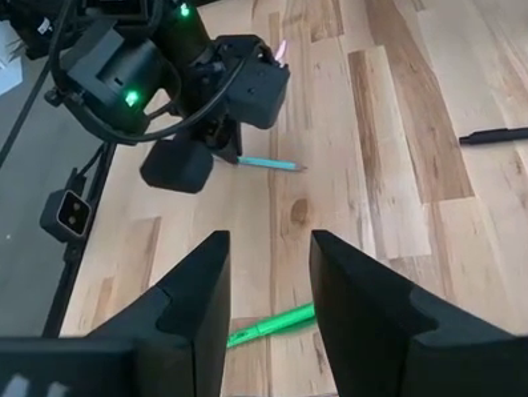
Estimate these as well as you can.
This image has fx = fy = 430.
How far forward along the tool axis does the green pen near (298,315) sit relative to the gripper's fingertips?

19.2 cm

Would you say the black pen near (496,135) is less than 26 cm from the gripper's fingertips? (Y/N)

N

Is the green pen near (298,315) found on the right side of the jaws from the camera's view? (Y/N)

Y

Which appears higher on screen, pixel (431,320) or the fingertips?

the fingertips

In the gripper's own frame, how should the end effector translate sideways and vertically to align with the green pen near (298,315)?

right by 4.2 cm and down by 17.5 cm

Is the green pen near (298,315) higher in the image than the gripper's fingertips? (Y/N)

N

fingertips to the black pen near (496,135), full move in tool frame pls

right by 22.8 cm, down by 4.9 cm and forward by 28.2 cm

